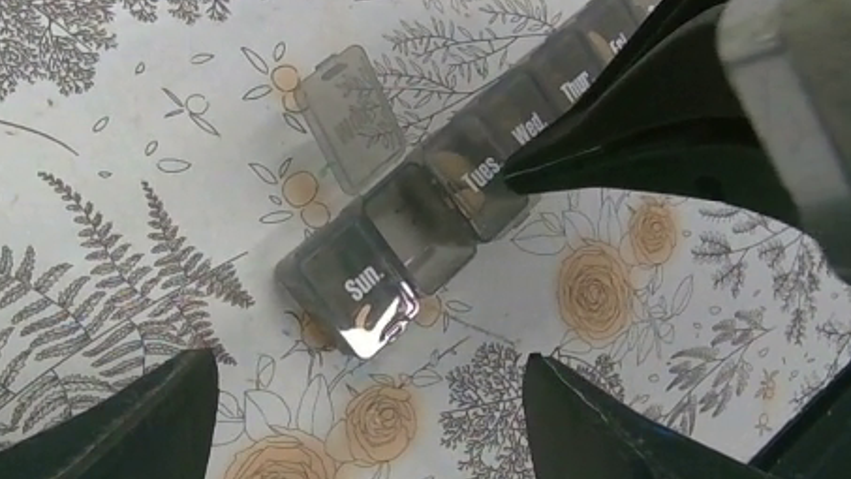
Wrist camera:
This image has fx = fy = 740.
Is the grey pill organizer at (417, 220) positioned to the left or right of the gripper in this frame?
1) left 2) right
2) right

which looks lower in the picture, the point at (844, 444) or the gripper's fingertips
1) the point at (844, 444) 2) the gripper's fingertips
1) the point at (844, 444)

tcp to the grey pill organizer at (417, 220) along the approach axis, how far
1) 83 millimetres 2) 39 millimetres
1) 83 millimetres

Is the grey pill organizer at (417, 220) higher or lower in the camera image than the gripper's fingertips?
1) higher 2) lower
1) higher

